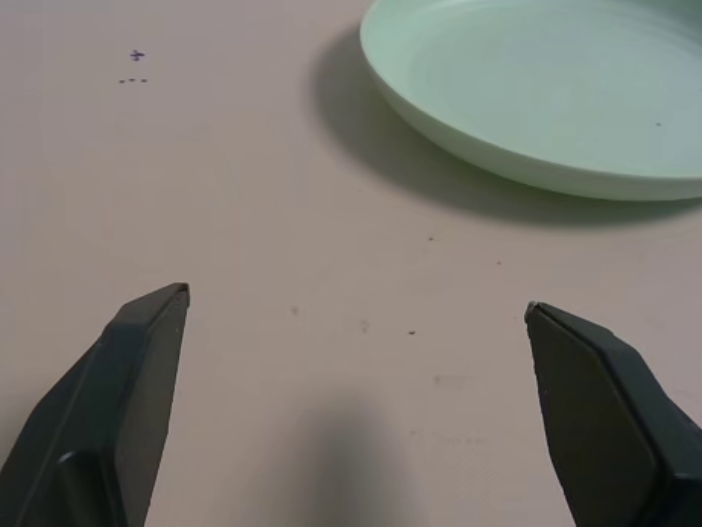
<question>Range to the spot at pixel [518, 111]?</question>
<answer>26.3 centimetres</answer>
<question>What is the depth value of the spot at pixel [192, 277]?</question>
<answer>20.5 centimetres</answer>
<question>Is the spot at pixel [556, 183] more distant from the camera than 50 centimetres? Yes or no?</question>
<answer>no</answer>
<question>how far is it the spot at pixel [518, 111] to the spot at pixel [556, 183]</question>
<answer>6.3 centimetres</answer>
<question>please estimate depth for the spot at pixel [84, 113]</question>
<answer>27.6 centimetres</answer>
<question>Let me know the depth of the spot at pixel [626, 55].</question>
<answer>29.1 centimetres</answer>
<question>How far away from the viewer does the spot at pixel [467, 207] sit?</question>
<answer>22.7 centimetres</answer>
